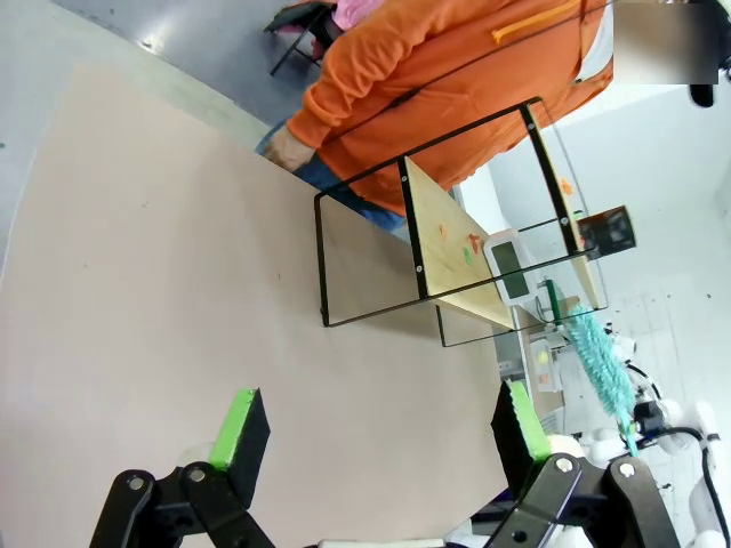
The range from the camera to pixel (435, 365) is 33.1 in.
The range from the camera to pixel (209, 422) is 14.4 in.
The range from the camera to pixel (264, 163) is 21.8 in.
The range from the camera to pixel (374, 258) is 29.3 in.
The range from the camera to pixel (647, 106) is 85.7 in.
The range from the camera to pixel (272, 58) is 84.5 in.
